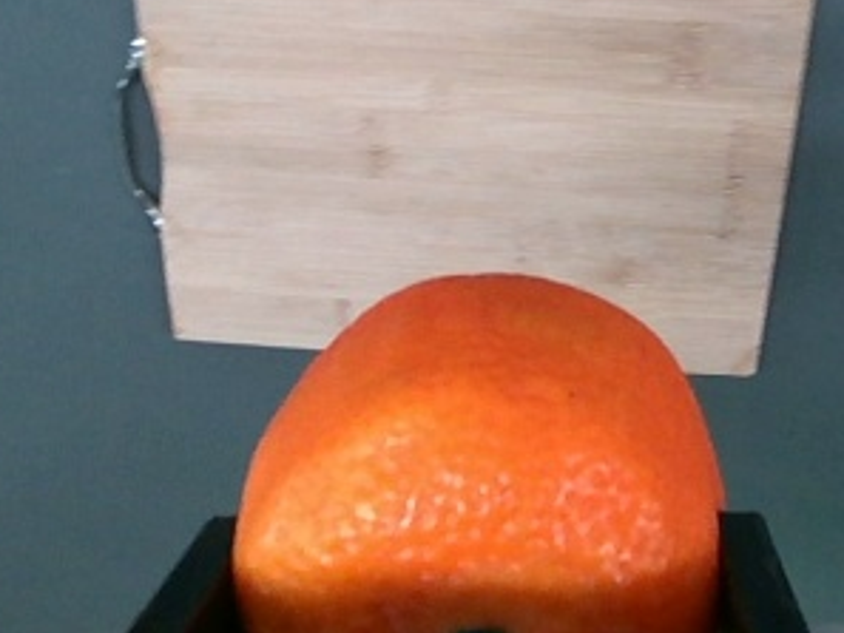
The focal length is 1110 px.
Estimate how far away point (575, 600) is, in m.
0.123
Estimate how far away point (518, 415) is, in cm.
12.8
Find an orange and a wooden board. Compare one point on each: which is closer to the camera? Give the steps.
Orange: at (475, 543), depth ~ 12.1 cm
Wooden board: at (393, 109), depth ~ 56.0 cm
Compare the depths: 12.1 < 56.0
Answer: orange
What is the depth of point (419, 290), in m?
0.161
